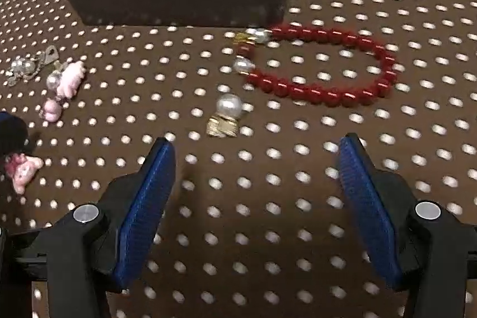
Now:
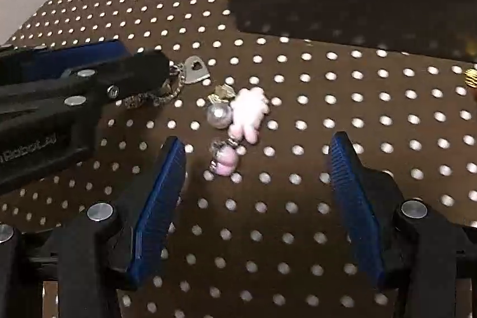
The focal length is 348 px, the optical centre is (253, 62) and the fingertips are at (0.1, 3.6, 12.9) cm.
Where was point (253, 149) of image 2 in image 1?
[72, 103]
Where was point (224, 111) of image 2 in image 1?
[56, 78]
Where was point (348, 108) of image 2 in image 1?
[136, 71]
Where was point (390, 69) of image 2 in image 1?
[174, 39]
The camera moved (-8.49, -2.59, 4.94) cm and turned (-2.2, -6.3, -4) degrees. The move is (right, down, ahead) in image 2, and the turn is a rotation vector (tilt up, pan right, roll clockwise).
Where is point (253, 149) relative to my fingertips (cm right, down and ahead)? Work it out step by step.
In image 1: (72, 103)
Lens distortion: too large to triangulate
Depth by eye ≈ 14.2 cm
Right of the camera = (x − centre x) × depth / focal length = (253 − 253) × 14.2 / 348 = 0.0 cm
Down from the camera = (y − centre y) × depth / focal length = (149 − 62) × 14.2 / 348 = 3.5 cm
Offset = (right, down, depth) − fingertips = (0.0, 3.5, 14.2) − (0.1, 3.6, 12.9) = (-0.1, -0.1, 1.3) cm
Would closing now pinch that exact spot? maybe
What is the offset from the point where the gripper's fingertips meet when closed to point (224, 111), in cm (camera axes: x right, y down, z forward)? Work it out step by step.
In image 1: (56, 78)
Lens distortion: too large to triangulate
Depth by eye ≈ 14.7 cm
Right of the camera = (x − centre x) × depth / focal length = (224 − 253) × 14.7 / 348 = -1.2 cm
Down from the camera = (y − centre y) × depth / focal length = (111 − 62) × 14.7 / 348 = 2.1 cm
Offset = (right, down, depth) − fingertips = (-1.2, 2.1, 14.7) − (0.1, 3.6, 12.9) = (-1.3, -1.5, 1.8) cm
Would closing now pinch that exact spot? no
